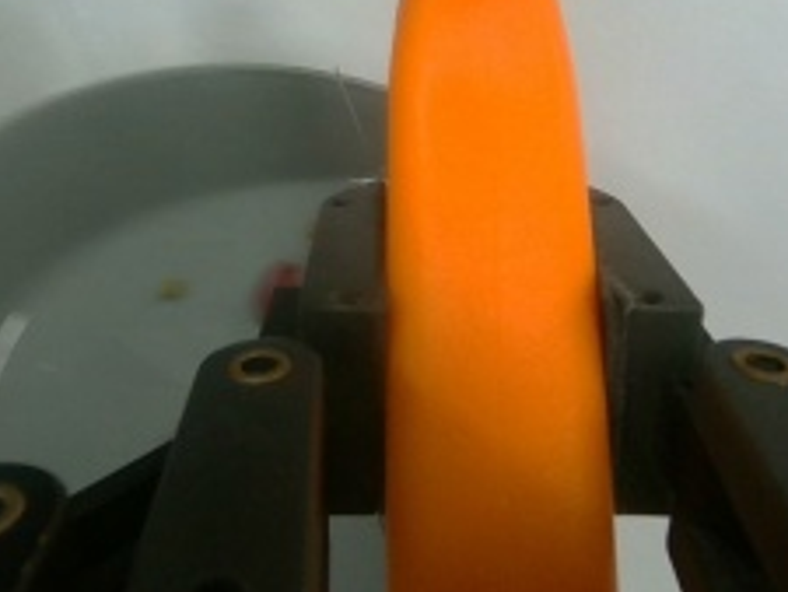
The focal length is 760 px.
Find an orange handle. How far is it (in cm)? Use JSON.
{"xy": [499, 450], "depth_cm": 7.5}
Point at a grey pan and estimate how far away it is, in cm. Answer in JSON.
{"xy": [8, 310], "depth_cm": 19.8}
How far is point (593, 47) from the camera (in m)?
0.214
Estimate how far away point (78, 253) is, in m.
0.199
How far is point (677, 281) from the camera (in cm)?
8.2
